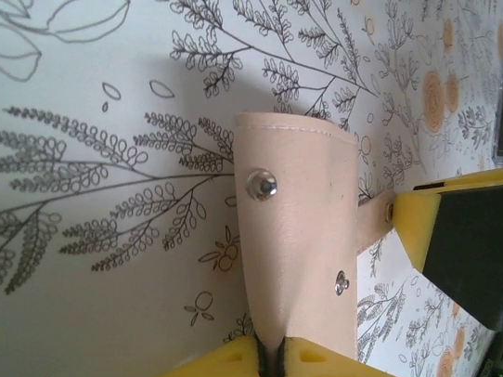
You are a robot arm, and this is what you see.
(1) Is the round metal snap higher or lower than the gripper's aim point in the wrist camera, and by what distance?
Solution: Up by 4.2 centimetres
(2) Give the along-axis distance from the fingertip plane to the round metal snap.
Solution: About 1.4 centimetres
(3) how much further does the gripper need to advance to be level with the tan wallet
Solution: About 1.7 centimetres
